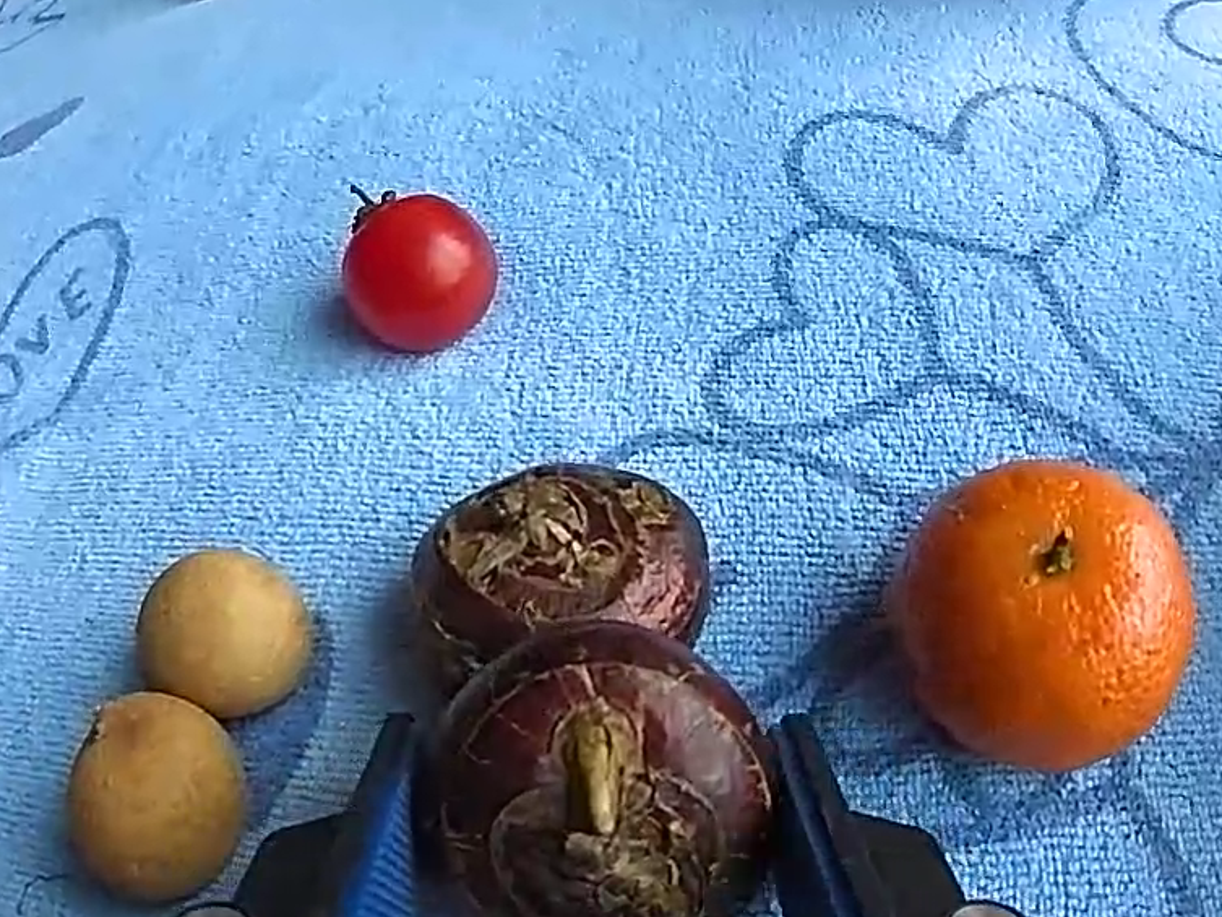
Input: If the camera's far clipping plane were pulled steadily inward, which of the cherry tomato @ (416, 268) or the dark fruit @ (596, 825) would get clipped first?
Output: The cherry tomato.
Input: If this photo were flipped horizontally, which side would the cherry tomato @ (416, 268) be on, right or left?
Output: Right.
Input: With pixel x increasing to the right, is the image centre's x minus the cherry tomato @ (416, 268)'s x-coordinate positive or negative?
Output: Positive.
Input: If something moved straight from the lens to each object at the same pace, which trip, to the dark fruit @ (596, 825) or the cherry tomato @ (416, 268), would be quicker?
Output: The dark fruit.
